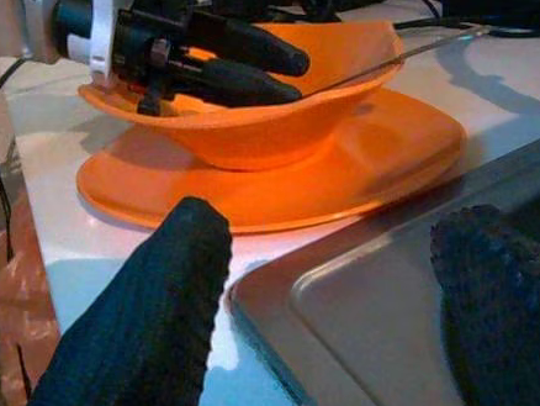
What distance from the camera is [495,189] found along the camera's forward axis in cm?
25.9

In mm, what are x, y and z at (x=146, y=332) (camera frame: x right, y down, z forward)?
(-16, 17, 65)

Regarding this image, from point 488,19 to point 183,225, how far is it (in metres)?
0.53

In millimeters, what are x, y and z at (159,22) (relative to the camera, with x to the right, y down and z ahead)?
(-60, -98, 267)

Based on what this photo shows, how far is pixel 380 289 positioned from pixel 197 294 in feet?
0.47

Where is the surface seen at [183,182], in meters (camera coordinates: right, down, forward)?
(-0.053, -0.013, 0.298)

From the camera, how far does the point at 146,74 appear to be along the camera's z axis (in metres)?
0.28

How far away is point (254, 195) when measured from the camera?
276 mm

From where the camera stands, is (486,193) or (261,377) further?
(486,193)

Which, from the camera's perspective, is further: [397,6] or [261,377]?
[397,6]

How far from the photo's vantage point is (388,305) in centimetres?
20.1

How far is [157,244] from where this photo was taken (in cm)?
8.2

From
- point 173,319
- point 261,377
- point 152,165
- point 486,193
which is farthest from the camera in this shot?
point 152,165

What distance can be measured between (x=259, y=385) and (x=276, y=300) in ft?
0.13

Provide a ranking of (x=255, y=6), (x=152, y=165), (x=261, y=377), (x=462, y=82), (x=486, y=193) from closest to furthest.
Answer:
(x=261, y=377), (x=486, y=193), (x=152, y=165), (x=462, y=82), (x=255, y=6)

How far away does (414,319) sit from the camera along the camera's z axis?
0.636ft

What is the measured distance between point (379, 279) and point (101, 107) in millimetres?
171

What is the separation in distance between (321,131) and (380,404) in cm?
14.5

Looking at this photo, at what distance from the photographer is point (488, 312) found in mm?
80

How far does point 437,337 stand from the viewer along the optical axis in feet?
0.61

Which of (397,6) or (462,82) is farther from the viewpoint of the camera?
(397,6)

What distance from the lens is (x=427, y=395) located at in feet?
0.54

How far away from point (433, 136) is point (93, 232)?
0.21 meters
